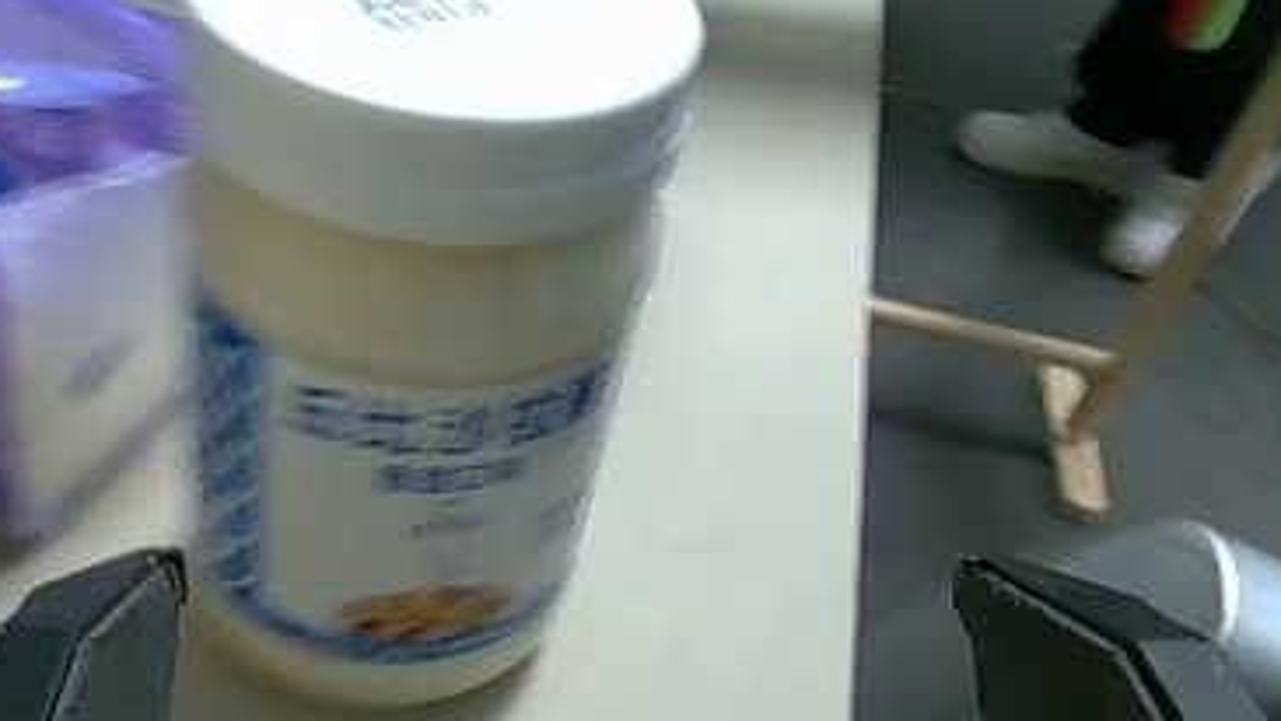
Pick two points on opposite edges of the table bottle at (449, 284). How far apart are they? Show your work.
Actual size ≈ 5.1 cm
Edge pixels: (196, 297), (647, 274)
Size in the image = √((647 − 196)² + (297 − 274)²) = 452 px
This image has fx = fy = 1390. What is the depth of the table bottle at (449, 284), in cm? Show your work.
Depth = focal length × actual size ÷ size in the image = 1390 × 5.1 ÷ 452 = 15.7 cm
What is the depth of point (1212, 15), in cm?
112.6
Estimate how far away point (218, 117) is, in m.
0.139
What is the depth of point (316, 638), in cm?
18.1
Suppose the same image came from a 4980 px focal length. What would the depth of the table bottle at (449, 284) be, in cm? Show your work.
Depth = focal length × actual size ÷ size in the image = 4980 × 5.1 ÷ 452 = 56.2 cm
